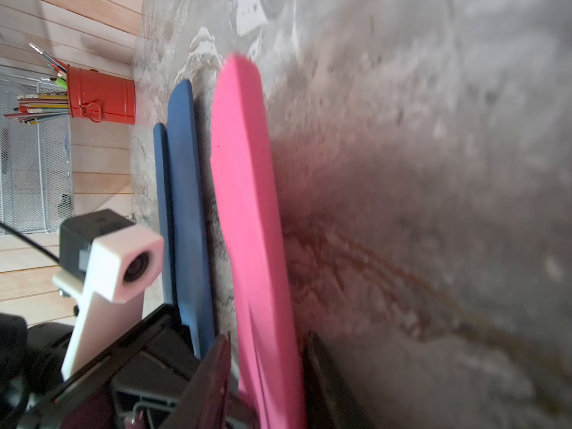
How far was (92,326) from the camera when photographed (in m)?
0.126

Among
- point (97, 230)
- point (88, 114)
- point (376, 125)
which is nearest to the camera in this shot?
point (376, 125)

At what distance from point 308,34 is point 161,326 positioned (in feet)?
0.587

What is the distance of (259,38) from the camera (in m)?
0.120

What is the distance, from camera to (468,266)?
2.30 inches

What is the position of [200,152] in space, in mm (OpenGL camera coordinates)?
(-72, 48, -196)

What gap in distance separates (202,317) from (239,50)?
0.567 ft

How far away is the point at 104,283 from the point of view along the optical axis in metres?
0.116

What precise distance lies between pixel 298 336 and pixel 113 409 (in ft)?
0.374

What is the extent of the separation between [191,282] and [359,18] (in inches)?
7.91

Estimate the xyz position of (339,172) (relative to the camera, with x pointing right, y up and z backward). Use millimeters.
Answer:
(18, 14, -86)

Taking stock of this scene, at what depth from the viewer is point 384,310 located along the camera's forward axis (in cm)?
7.5

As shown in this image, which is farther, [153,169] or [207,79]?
[153,169]

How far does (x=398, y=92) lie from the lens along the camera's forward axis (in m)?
0.069

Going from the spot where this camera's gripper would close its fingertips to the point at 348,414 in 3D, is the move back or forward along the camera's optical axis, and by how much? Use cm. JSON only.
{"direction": "back", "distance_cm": 3.5}

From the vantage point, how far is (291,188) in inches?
4.18

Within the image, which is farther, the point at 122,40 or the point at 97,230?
the point at 122,40

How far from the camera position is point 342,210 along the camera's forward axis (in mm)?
85

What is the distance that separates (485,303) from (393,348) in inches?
1.11

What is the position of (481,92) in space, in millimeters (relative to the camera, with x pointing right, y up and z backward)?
(42, 25, -55)

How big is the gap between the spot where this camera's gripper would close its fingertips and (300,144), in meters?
0.078

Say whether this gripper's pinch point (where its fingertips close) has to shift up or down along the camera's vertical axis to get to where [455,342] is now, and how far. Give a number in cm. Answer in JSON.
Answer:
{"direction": "up", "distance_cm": 2.1}

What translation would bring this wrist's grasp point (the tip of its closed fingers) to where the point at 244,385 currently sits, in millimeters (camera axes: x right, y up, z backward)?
(-16, -34, -30)

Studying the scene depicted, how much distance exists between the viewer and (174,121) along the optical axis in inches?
8.63

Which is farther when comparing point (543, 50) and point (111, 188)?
point (111, 188)

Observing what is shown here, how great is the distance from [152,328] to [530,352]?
0.179 m

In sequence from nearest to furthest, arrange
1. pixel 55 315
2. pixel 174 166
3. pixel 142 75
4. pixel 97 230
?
pixel 97 230 < pixel 174 166 < pixel 142 75 < pixel 55 315
